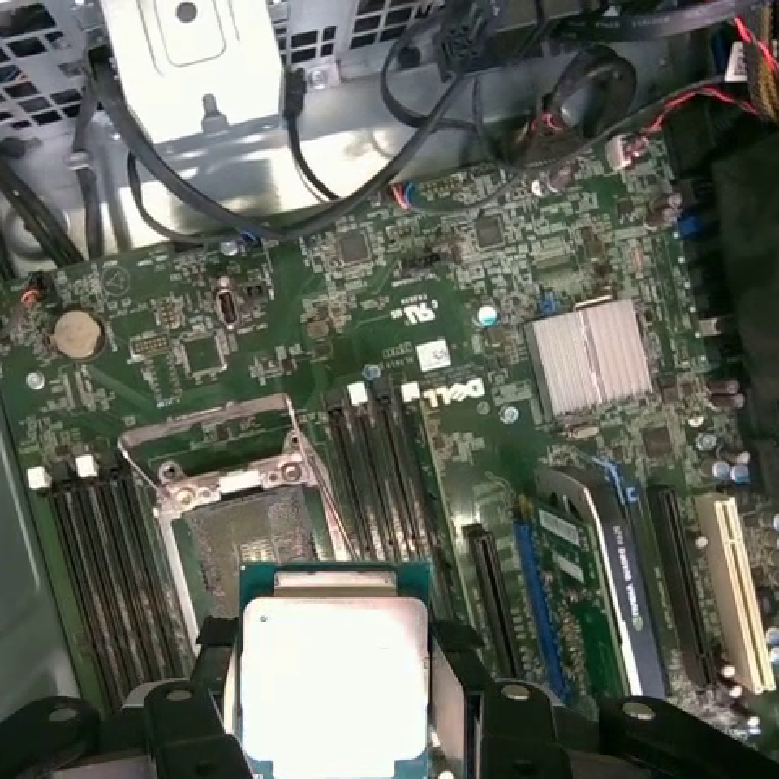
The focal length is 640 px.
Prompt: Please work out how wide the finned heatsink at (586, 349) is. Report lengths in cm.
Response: 4.5 cm

